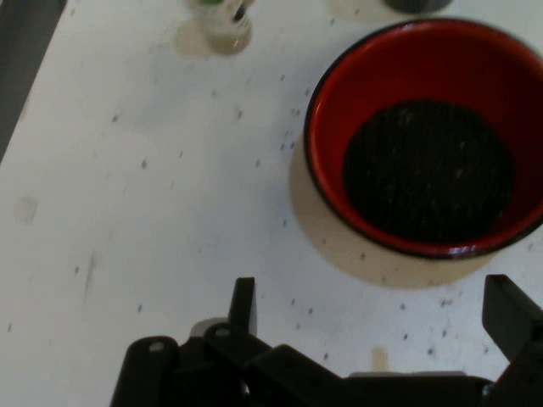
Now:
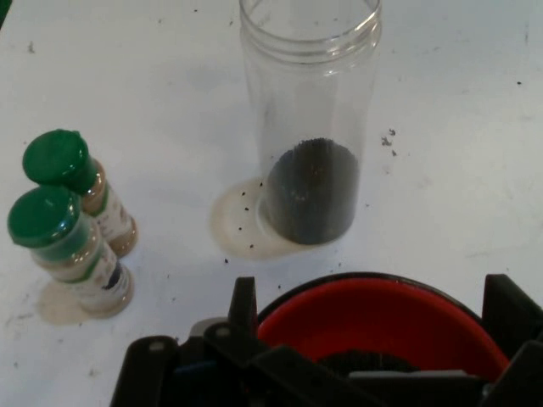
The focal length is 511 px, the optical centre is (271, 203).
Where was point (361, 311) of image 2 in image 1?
[447, 57]
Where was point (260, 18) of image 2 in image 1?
out of view
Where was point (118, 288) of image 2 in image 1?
[242, 25]
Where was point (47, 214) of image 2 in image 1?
out of view
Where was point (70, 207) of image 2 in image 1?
out of view
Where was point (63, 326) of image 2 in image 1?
[193, 57]
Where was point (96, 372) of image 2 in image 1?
[217, 93]
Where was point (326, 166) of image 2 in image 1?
out of view
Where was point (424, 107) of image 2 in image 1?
out of view
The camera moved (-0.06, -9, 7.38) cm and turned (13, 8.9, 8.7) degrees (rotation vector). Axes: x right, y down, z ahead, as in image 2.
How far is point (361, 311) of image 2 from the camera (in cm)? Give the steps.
Same point in image 1: (447, 57)
Lens distortion: small
Without the rotation = (447, 57) rotated by (-13, -8.9, -8.7) degrees = (343, 163)
Shift in y = 163 - 311 = -148 px
Pixels from centre = 163 - 203 = -40 px
Depth = (focal length * move down - pixels from centre * move ahead) / shift = (511 * (-9) - (-40) * 7.38) / (-148) = (-4599 - (-295.2)) / (-148) = -4303.8 / (-148) = 29.1 cm
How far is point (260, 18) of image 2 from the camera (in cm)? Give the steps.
Same point in image 1: out of view, so can't triangulate
Estimated depth ≈ 23.8 cm
